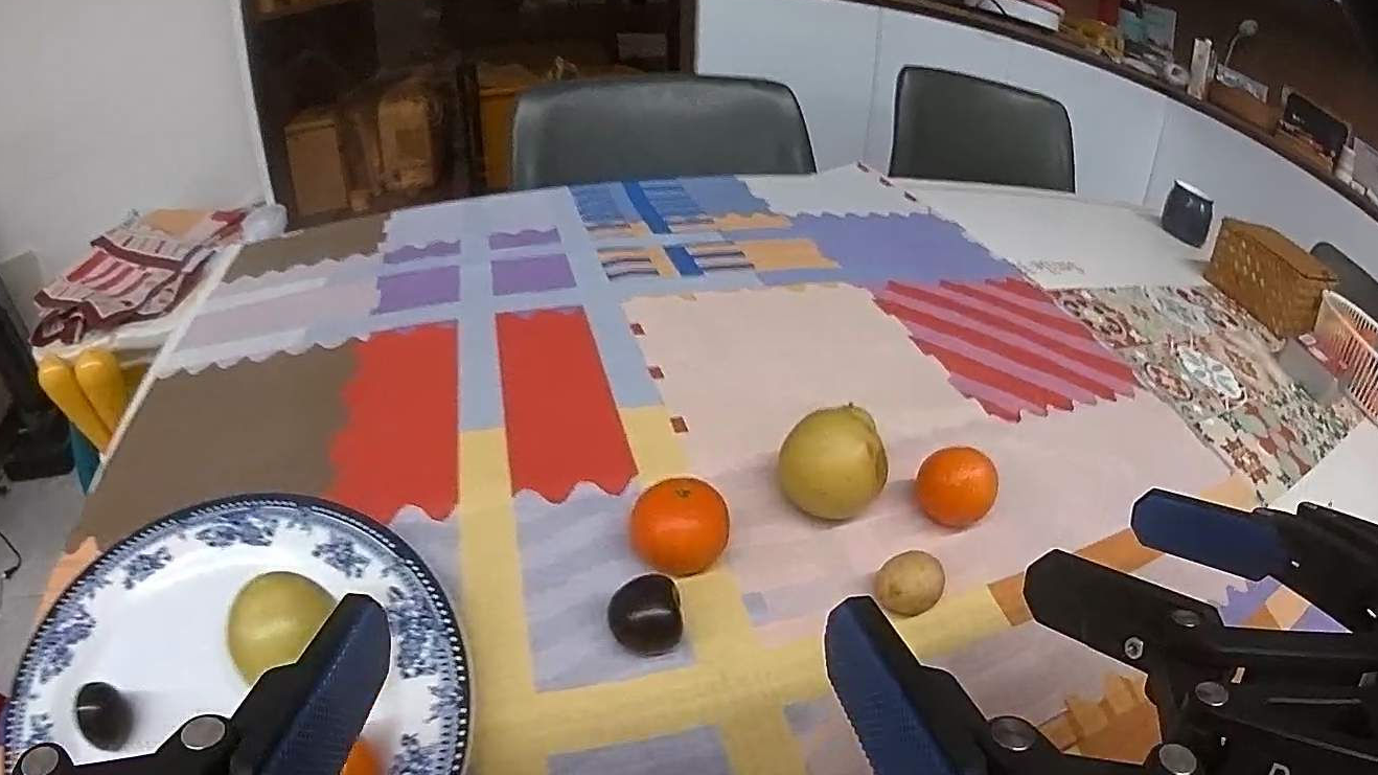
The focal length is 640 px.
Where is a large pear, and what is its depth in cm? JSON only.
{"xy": [832, 461], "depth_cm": 25.8}
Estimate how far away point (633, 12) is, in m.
1.18
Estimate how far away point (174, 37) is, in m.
1.03
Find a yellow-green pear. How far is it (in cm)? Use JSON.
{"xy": [276, 621], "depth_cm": 19.3}
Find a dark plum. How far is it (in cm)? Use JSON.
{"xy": [104, 710], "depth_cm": 17.4}
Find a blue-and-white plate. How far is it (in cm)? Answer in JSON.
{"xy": [407, 590], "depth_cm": 24.3}
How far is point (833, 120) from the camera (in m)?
1.14
